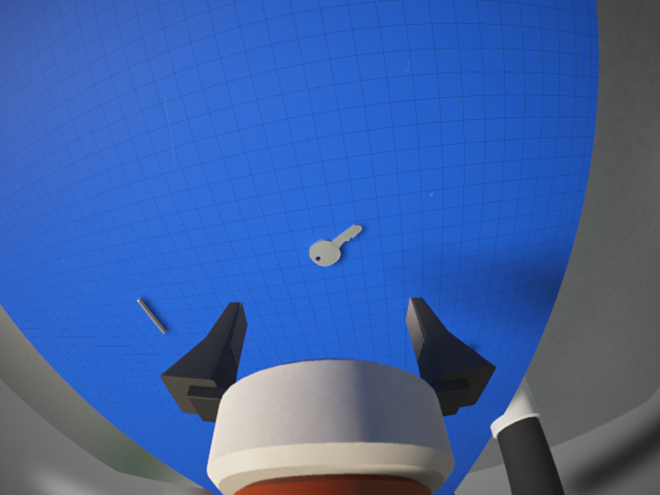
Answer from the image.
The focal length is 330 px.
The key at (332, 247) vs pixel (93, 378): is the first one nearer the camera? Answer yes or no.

yes

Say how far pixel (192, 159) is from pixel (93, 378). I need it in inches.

~15.5 inches

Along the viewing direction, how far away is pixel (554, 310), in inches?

~61.5 inches

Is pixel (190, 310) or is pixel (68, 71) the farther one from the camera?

pixel (190, 310)

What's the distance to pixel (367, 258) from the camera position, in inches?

~9.8 inches

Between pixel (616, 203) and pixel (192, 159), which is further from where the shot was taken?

pixel (616, 203)

